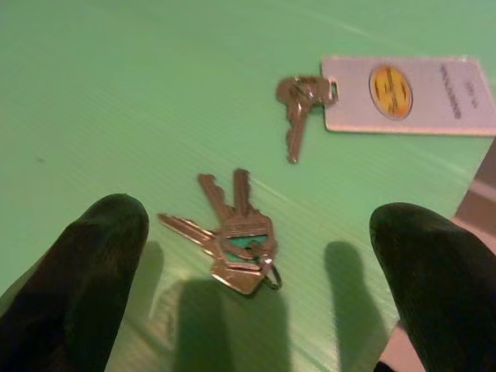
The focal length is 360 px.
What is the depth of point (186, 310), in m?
0.145
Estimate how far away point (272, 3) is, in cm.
24.5
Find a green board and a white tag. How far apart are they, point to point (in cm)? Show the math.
Green board: pixel (82, 76), depth ≈ 22.7 cm
White tag: pixel (406, 95), depth ≈ 19.2 cm
Offset across the image ≈ 19.2 cm
Depth offset = 22.7 − 19.2 = 3.5 cm
Straight-line distance = √(offset across the image² + depth offset²) = √(19.2² + 3.5²) = 19.5 cm
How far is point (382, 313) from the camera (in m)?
0.137
